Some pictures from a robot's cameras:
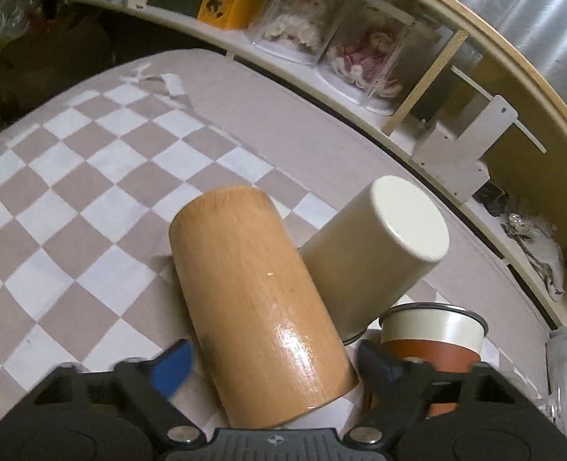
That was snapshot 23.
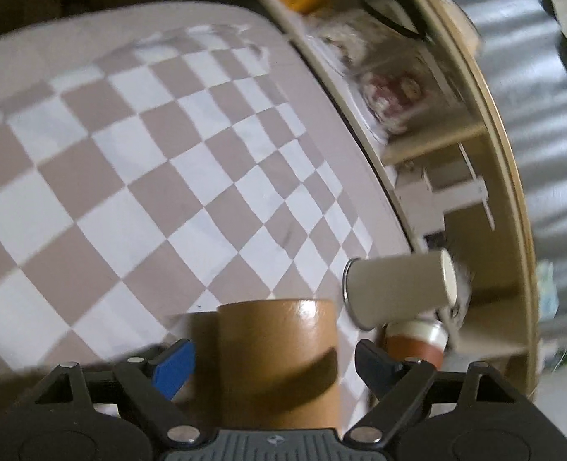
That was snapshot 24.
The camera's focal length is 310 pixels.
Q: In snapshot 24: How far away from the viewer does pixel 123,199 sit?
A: I'd estimate 16.4 centimeters.
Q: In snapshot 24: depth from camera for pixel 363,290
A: The depth is 30.6 centimeters.
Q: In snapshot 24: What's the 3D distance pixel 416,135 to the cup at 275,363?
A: It's about 66.2 centimeters.
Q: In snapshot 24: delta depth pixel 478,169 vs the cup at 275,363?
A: Pixel 478,169 is farther by 63.4 centimeters.
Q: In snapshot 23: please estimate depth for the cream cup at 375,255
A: It's 15.3 centimeters away.
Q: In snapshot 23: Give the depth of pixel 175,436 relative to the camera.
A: About 5.4 centimeters.
